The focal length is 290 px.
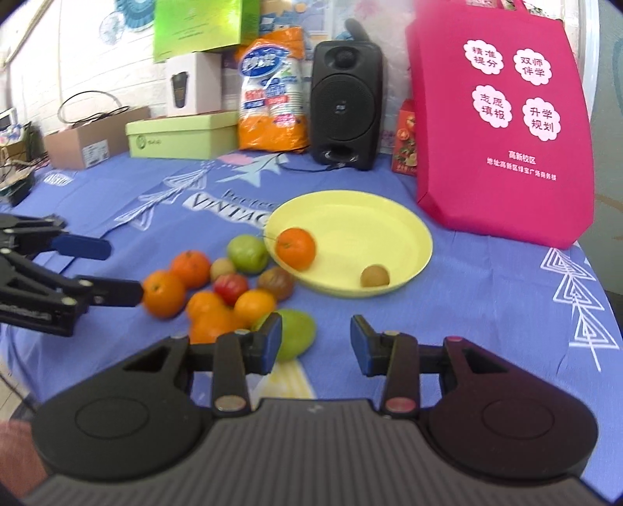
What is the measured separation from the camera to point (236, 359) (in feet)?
0.251

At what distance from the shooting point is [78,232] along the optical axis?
34.1 centimetres

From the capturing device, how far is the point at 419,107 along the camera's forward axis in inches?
15.06

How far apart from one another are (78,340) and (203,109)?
572mm

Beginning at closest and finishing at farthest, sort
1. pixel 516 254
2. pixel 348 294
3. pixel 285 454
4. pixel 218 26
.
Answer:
pixel 285 454, pixel 348 294, pixel 516 254, pixel 218 26

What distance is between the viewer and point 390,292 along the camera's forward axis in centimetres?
26.9

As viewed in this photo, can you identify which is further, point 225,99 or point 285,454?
point 225,99

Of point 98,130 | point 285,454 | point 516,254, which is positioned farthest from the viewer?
point 98,130

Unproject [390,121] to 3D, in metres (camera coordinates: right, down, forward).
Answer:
(0.165, -0.275, 0.564)

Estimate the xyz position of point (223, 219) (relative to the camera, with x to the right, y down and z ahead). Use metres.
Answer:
(-0.122, -0.041, 0.375)

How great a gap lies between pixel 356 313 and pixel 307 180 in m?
0.287

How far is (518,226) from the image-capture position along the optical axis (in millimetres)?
335

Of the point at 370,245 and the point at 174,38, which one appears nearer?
the point at 370,245

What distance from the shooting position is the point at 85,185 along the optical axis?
1.637 ft

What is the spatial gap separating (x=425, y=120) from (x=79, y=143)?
2.661 ft

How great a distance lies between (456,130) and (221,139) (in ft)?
1.504

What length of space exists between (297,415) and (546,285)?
358 mm

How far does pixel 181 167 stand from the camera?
21.23 inches

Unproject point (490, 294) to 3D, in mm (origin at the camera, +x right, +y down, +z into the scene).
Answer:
(186, 47, 262)

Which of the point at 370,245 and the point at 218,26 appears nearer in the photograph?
the point at 370,245

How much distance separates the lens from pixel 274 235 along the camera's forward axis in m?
0.323

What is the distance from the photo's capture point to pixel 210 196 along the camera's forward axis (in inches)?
16.81

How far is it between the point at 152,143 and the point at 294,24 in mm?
434
